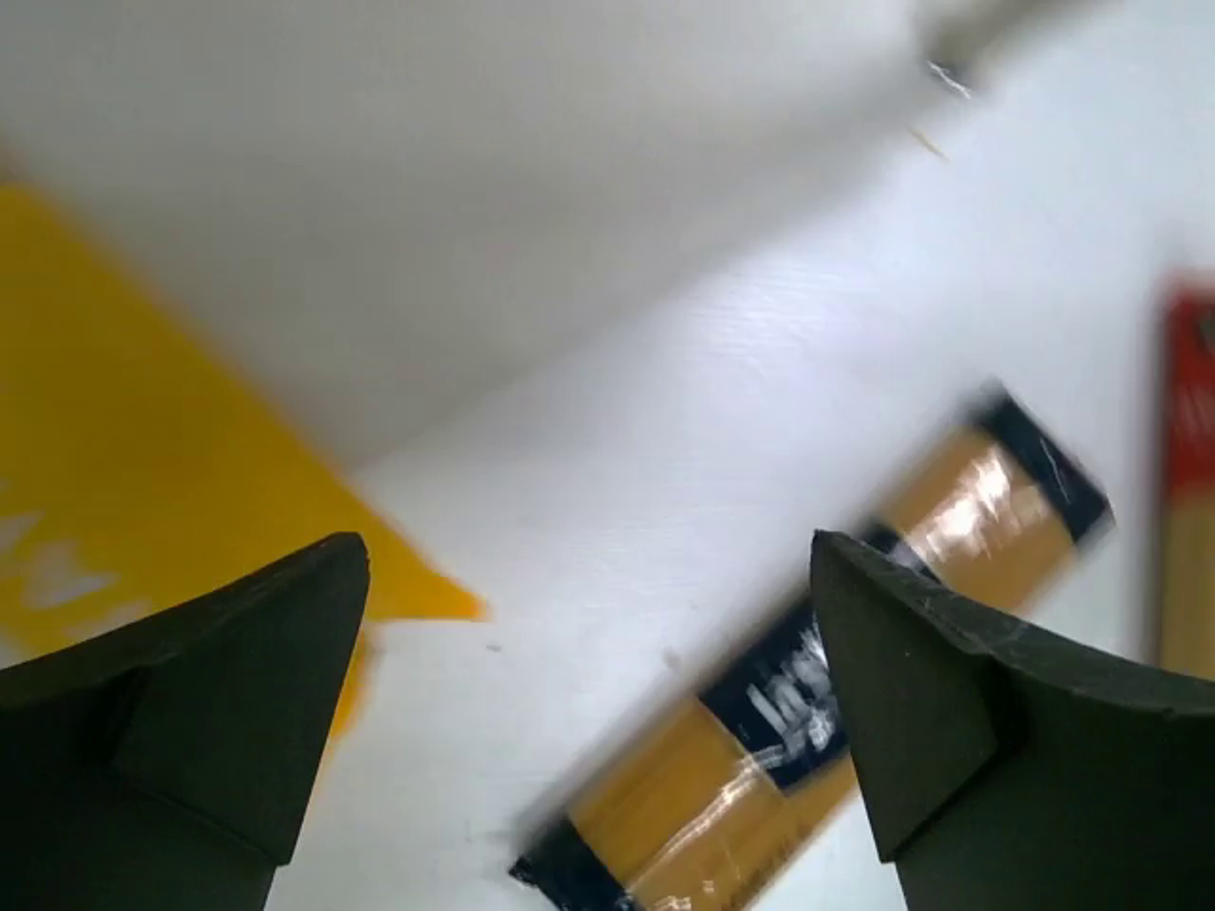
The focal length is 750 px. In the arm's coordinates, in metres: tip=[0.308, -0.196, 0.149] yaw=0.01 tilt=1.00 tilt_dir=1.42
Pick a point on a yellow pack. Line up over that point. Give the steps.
Yellow pack: at (154, 483)
Spot straight below the gripper: (515, 540)
Gap right in the picture ~ -0.096 m
Gap up in the picture ~ 0.015 m
Picture right, in the arm's axes = (cos(yaw), sin(yaw)) = (cos(0.01), sin(0.01)) = (1.000, 0.010)
Picture up, in the arm's axes = (-sin(yaw), cos(yaw)) = (-0.010, 1.000)
Move = gap right * picture right + gap up * picture up = -0.096 * (1.000, 0.010) + 0.015 * (-0.010, 1.000) = (-0.096, 0.014) m
New position = tip + move = (0.308, -0.196) + (-0.096, 0.014) = (0.212, -0.182) m
Distance to move = sqrt((-0.096)**2 + 0.014**2) = 0.097 m
Lined up before moving (within 0.02 m)? 0.097 >= 0.02, so no
